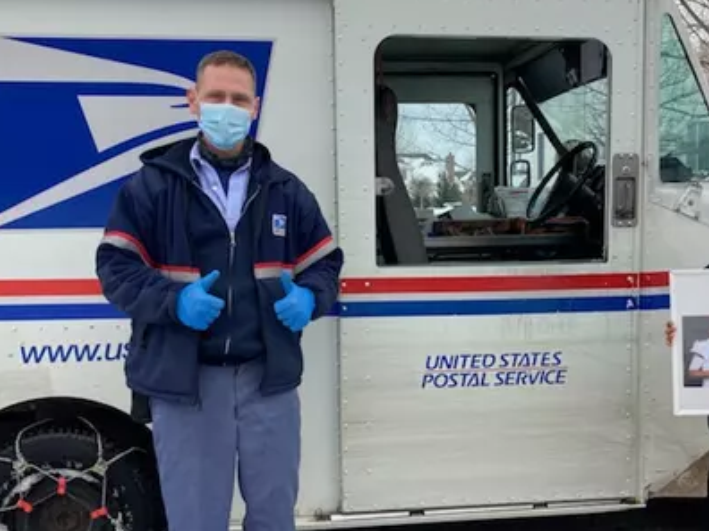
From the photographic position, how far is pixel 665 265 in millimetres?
3766

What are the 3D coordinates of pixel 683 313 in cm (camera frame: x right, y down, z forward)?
(113, 17, 319)

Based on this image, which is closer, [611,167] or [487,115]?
[611,167]

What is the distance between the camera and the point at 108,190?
3.55 meters

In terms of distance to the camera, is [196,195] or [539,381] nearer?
[196,195]

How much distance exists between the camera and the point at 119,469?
368 centimetres

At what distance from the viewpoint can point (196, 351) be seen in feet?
9.73

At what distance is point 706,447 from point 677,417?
0.59 ft

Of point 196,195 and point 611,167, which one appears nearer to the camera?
point 196,195

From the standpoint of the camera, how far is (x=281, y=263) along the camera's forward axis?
10.1 feet

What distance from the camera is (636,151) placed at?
3722 mm

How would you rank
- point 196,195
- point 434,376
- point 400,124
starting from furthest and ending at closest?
point 400,124 > point 434,376 > point 196,195

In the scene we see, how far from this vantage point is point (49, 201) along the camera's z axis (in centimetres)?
352

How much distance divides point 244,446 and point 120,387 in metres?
0.70

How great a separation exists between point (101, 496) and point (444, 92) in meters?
2.59

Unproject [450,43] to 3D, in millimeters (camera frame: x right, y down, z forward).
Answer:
(422, -972, 4162)

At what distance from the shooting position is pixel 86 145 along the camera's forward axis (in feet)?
11.6

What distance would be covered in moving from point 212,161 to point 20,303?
990 millimetres

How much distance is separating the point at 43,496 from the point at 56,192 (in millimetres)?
1165

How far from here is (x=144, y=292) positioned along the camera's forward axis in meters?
2.87

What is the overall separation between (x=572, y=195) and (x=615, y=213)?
50 centimetres

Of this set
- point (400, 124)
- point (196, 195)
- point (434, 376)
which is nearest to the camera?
point (196, 195)

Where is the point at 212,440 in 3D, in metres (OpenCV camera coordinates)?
(-0.46, 0.57, 3.07)
